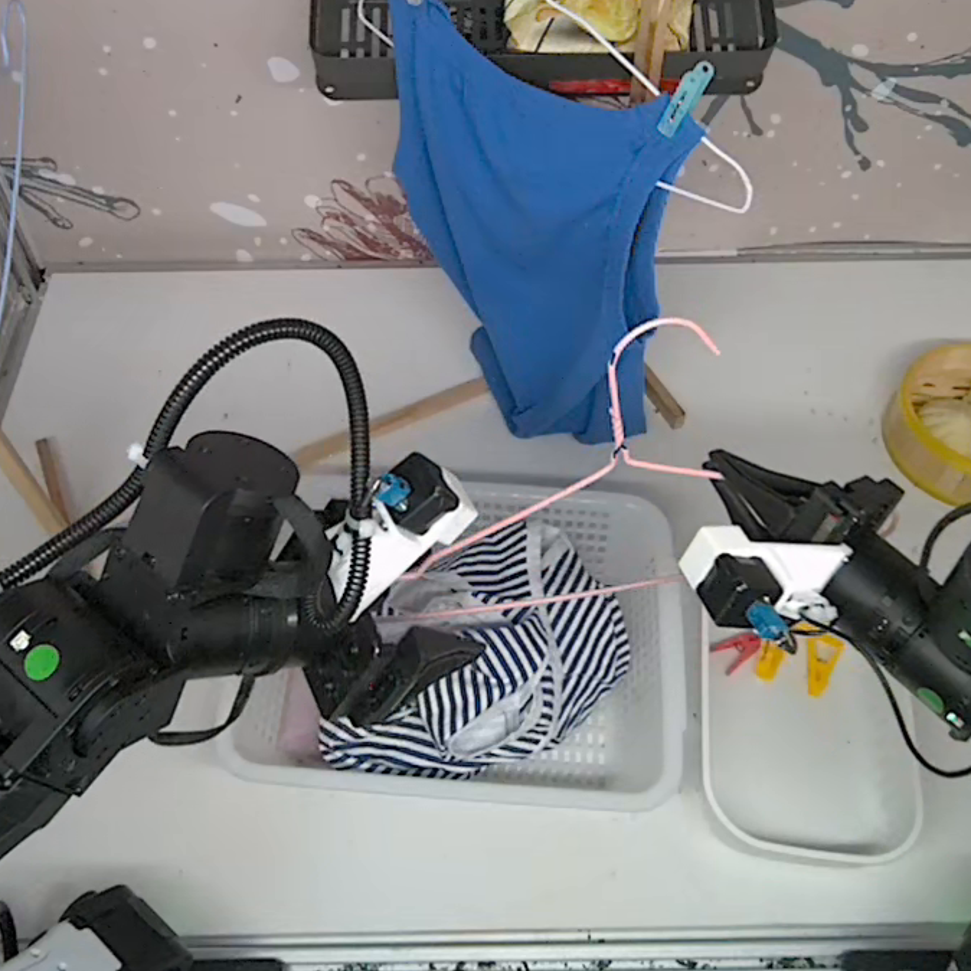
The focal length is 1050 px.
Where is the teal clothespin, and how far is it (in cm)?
(686, 94), 70.8 cm
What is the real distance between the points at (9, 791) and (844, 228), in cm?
111.8
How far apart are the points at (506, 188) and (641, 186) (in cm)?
13.0
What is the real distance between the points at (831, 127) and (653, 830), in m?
0.77
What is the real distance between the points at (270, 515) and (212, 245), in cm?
81.2
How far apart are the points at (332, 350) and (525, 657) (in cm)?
36.8
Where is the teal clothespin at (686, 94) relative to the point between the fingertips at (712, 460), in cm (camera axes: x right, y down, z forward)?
-0.8, -24.3, 4.1
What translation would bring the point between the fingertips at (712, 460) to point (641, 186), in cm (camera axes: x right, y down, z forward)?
-2.7, -19.1, 10.8
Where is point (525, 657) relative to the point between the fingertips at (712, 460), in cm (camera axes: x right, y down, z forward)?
-11.3, 15.9, 11.5
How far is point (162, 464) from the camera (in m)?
0.48
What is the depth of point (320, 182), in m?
1.21
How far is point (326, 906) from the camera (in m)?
0.82
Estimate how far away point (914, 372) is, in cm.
110.3
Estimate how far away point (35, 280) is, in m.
1.26
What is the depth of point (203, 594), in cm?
48.9
